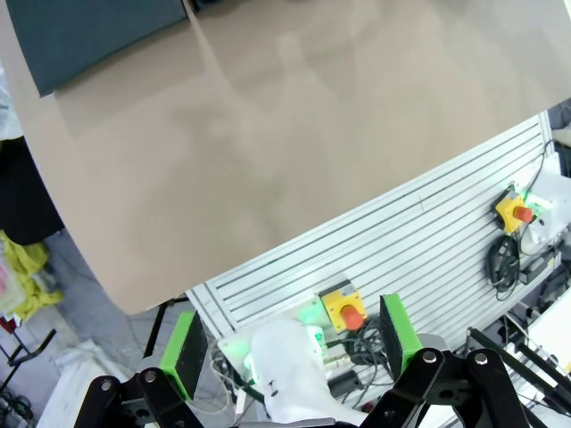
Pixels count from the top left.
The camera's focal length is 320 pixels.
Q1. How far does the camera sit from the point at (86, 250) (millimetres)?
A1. Depth: 423 millimetres.

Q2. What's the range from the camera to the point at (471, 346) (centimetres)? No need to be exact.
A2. Looks like 69 centimetres.

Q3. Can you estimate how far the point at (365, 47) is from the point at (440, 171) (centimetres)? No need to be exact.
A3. Somewhere around 35 centimetres.

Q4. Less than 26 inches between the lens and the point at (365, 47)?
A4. Yes

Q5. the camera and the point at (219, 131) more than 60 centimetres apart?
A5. No

